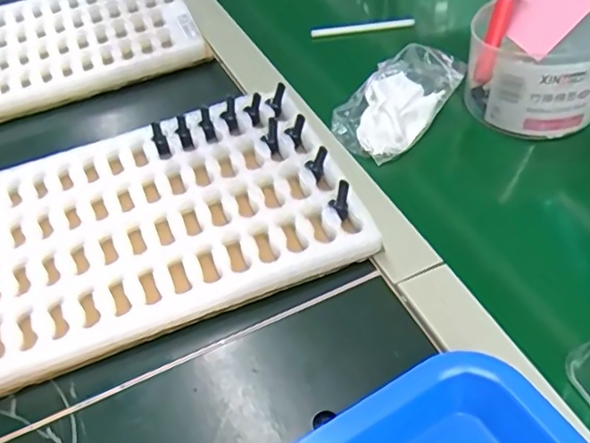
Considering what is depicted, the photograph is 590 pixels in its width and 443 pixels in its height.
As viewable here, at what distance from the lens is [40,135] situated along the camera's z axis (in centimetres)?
56.9

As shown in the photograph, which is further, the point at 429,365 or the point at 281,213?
the point at 281,213

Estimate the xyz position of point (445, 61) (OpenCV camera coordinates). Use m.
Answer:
(0.132, -0.140, 0.529)

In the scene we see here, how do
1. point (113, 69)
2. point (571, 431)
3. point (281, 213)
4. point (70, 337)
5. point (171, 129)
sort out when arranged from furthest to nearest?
point (113, 69)
point (171, 129)
point (281, 213)
point (70, 337)
point (571, 431)

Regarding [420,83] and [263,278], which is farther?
[420,83]

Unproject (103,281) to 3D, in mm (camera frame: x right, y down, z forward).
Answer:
(-127, 40, 394)

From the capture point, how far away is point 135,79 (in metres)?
0.57

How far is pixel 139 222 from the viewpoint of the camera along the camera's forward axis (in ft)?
1.41

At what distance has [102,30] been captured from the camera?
0.61 m

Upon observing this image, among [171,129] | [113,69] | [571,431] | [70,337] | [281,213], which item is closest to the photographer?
[571,431]

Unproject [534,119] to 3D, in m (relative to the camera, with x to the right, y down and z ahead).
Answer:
(0.192, -0.082, 0.487)

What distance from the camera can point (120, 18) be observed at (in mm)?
621

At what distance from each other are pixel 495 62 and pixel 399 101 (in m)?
0.08

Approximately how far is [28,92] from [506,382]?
0.48 meters

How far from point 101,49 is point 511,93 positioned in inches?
15.20

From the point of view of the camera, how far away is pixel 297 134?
47.9 centimetres

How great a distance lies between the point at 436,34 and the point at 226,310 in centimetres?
56.9

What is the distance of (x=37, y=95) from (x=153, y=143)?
0.15 meters

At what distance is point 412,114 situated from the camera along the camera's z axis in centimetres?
49.8

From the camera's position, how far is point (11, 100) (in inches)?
21.56

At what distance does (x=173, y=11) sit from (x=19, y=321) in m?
0.37

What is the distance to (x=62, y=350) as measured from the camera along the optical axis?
0.36 m
